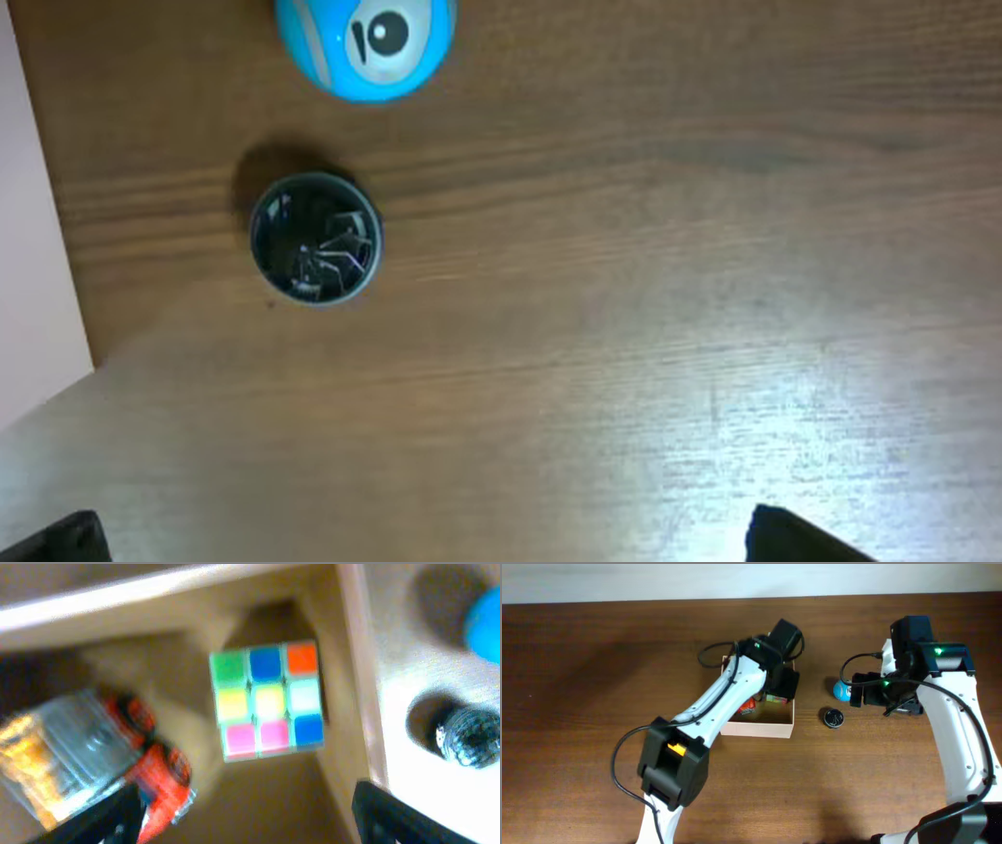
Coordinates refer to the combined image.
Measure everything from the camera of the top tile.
Prompt: up/down in my cam frame to face the smooth blue ball @ (364, 27)
a) down
b) up
Response: b

Prompt: how much to nudge the hand left or right for the smooth blue ball @ (364, 27)
Response: 0.6 inches to the left

Prompt: How far forward along the gripper's axis does the smooth blue ball @ (364, 27) sit relative to the gripper's fingertips?
a) 5.4 inches
b) 3.8 inches
Response: a

